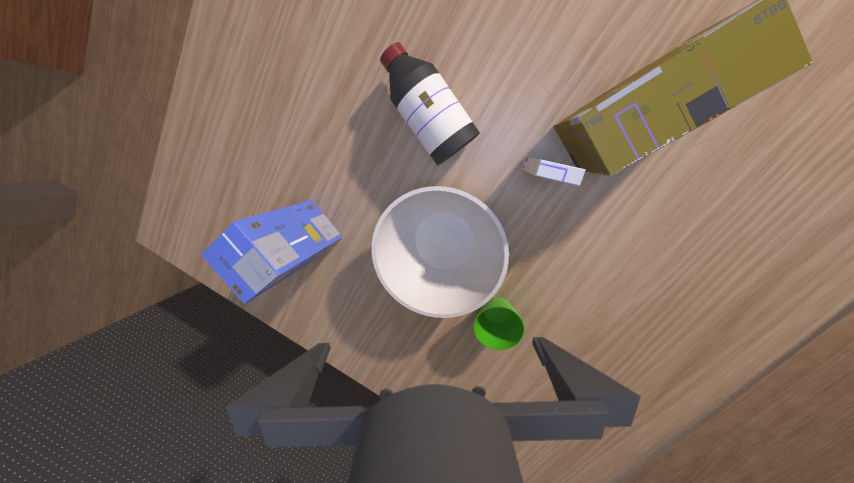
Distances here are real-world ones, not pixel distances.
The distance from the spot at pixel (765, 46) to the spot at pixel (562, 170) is 163 millimetres.
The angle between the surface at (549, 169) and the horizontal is 0°.
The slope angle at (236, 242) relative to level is 0°.
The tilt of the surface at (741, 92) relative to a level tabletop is 0°.
